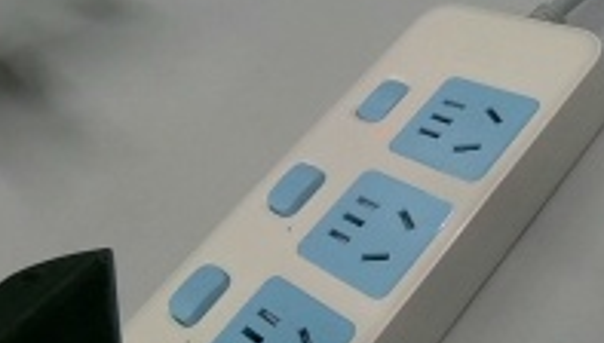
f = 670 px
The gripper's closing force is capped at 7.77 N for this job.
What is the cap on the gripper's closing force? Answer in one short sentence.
The gripper's closing force is capped at 7.77 N.
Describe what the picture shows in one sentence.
A white power strip with light blue sockets and matching switches lies on a plain grey surface, with a dark object at the lower left corner.
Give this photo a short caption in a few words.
White power strip with blue sockets
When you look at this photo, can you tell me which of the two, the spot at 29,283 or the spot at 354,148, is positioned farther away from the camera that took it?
the spot at 354,148
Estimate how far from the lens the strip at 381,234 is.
17.8cm
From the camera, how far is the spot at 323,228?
18.8cm
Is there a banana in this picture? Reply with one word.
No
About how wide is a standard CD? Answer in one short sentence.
A standard CD is about 12 centimetres across.
